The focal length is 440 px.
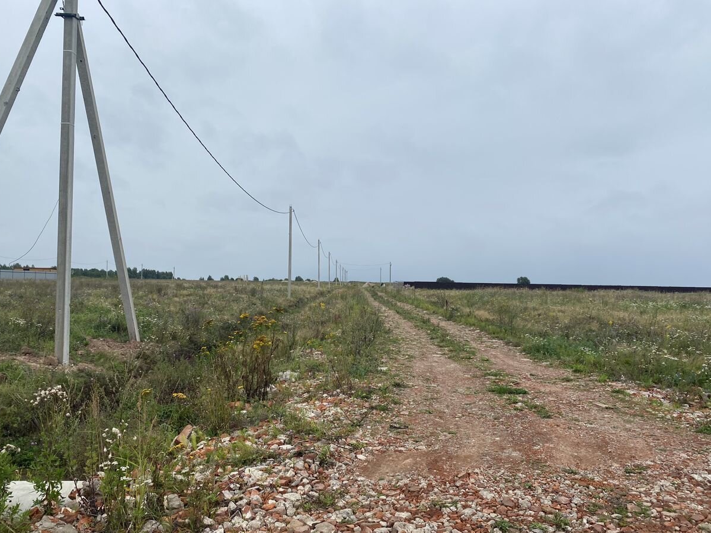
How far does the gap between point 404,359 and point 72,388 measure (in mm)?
6005

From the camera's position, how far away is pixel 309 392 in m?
6.60

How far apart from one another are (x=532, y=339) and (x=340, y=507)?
921 centimetres

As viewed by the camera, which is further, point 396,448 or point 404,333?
point 404,333

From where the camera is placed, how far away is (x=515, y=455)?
4401 mm

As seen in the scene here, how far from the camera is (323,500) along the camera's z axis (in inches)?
139

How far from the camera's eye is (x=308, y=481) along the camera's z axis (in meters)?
3.83

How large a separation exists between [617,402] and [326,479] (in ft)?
15.8

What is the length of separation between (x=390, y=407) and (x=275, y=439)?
1896mm

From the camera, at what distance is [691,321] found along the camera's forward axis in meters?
14.2

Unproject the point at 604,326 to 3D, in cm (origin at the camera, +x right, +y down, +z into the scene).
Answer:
(751, 183, 1324)

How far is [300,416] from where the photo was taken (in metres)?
5.27

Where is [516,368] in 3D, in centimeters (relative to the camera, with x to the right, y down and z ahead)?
(322, 203, 872)

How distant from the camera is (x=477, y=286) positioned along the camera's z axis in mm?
56651

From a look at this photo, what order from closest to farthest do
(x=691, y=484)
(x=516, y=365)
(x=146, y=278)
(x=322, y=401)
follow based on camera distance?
1. (x=691, y=484)
2. (x=322, y=401)
3. (x=516, y=365)
4. (x=146, y=278)

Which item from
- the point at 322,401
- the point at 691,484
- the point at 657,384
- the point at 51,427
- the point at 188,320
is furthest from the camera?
the point at 188,320

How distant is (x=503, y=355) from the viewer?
10078mm

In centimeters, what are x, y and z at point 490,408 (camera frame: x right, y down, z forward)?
(185, 195, 599)

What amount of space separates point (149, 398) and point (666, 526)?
506 centimetres

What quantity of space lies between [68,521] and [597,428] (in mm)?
5425

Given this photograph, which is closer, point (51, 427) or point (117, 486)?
point (117, 486)

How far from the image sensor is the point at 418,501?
3.53m
